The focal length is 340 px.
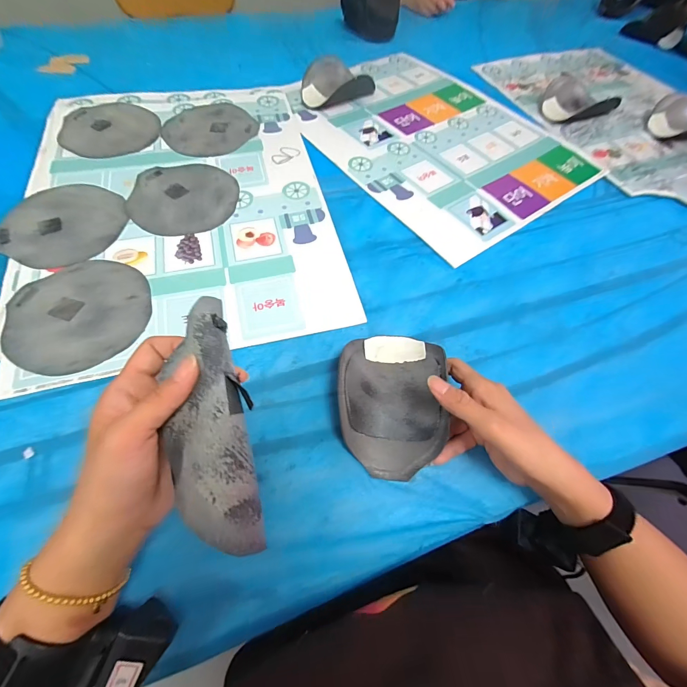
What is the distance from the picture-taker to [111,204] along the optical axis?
18.59 inches

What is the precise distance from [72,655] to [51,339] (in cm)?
29.2

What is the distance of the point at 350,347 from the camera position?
34.6 cm

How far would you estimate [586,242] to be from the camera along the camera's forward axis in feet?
1.638

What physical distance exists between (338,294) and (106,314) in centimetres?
26.8

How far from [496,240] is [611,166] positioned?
32.6cm

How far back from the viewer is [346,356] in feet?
1.092

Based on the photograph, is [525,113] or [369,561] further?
[525,113]

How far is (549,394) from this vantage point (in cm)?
36.8

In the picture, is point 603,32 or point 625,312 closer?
point 625,312

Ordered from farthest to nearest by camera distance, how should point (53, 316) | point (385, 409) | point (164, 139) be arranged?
point (164, 139), point (53, 316), point (385, 409)

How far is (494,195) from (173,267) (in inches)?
19.02

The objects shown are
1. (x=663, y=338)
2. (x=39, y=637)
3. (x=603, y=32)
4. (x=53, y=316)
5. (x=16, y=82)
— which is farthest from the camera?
(x=603, y=32)

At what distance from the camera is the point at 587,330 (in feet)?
1.351

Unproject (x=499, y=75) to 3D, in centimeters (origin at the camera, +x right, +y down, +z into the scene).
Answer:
(35.4, -60.8, 76.4)

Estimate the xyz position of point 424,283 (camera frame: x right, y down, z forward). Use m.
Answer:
(0.104, -0.077, 0.430)

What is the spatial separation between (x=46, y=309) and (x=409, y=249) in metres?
0.442

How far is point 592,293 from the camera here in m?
0.443

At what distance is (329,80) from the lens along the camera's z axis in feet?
2.174

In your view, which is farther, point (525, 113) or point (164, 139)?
point (525, 113)

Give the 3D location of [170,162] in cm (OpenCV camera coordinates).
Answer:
(-26.9, -28.1, 52.1)

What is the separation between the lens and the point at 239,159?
0.539m

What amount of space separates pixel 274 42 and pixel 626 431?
1.057 meters
